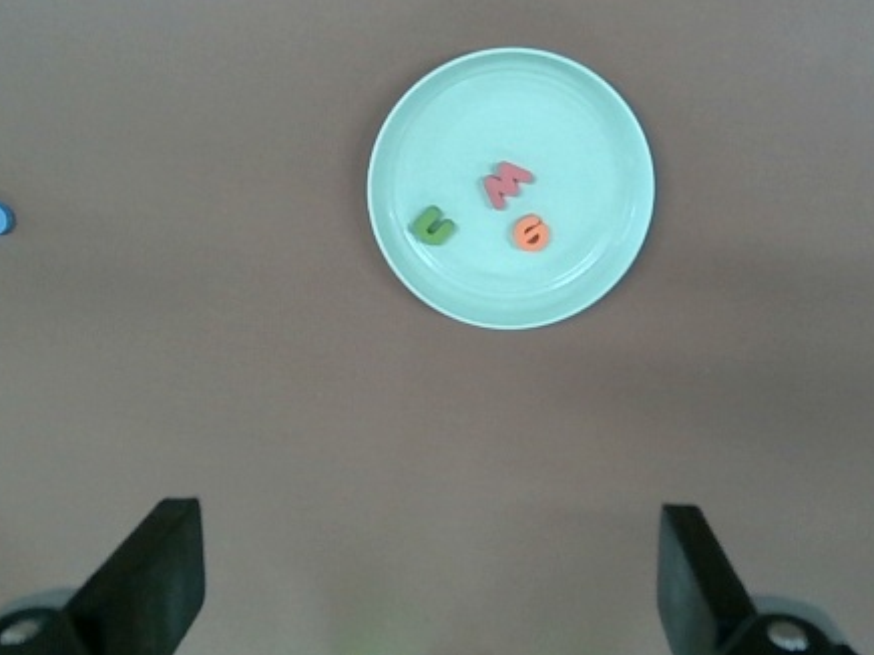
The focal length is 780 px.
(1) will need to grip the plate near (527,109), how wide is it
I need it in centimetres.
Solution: 19.7
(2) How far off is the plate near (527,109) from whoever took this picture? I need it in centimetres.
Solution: 54.3
